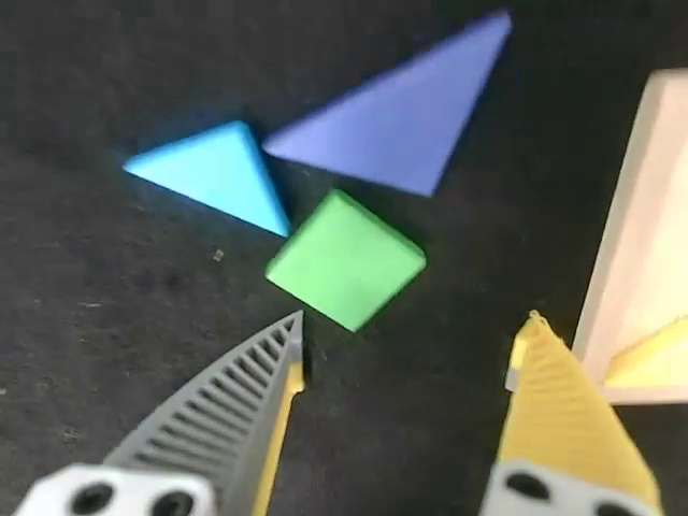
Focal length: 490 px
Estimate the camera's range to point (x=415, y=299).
16.0 centimetres
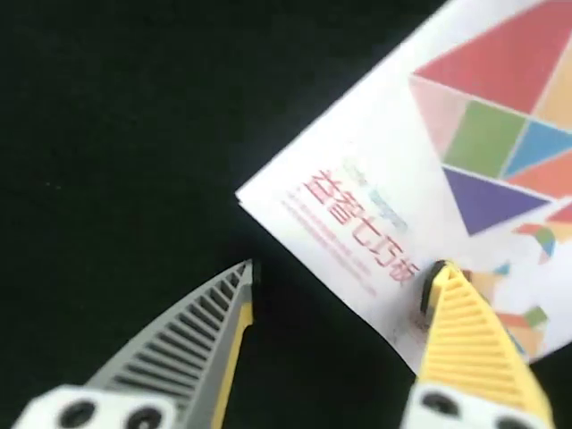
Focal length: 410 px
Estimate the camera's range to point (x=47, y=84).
10.4 centimetres
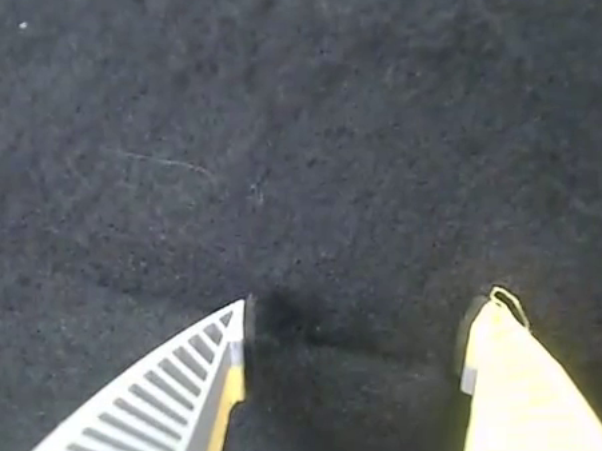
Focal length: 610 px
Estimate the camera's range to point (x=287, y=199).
12.3 centimetres
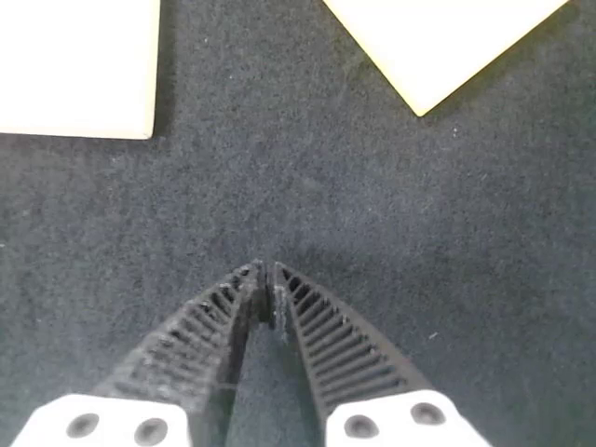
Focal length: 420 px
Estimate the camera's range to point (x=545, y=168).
15.0 centimetres
